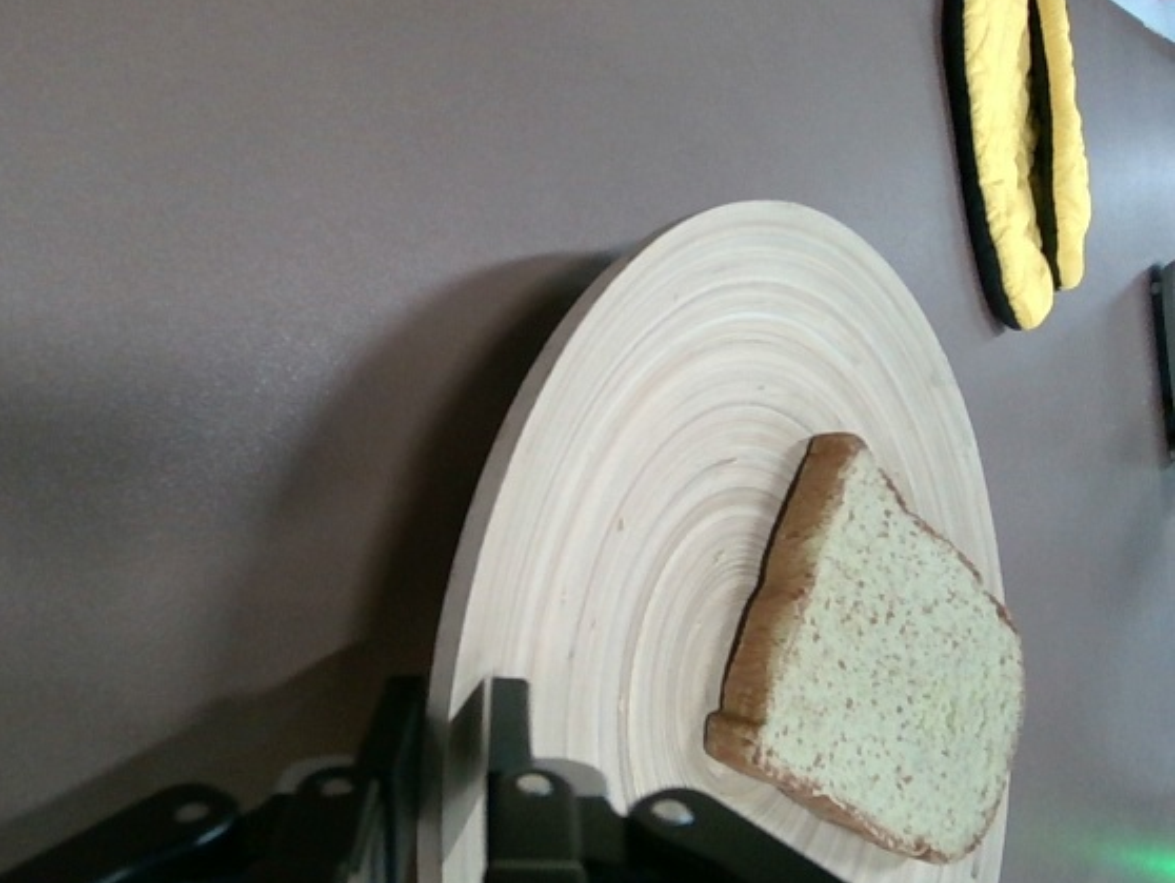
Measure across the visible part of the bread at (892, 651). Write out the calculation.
Physical size ≈ 10.9 cm
Endpoints: (833, 820), (934, 532)
Size in the image = sqrt((934 - 833)^2 + (820 - 532)^2) = 305 px
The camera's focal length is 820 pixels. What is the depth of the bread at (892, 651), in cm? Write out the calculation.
Distance from the camera = focal length * physical size / size in the image = 820 * 10.9 / 305 = 29.3 cm
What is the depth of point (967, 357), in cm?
47.6
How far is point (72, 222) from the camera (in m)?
0.15
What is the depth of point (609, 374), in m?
0.19
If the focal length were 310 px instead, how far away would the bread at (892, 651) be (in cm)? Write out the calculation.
Distance from the camera = focal length * physical size / size in the image = 310 * 10.9 / 305 = 11.1 cm
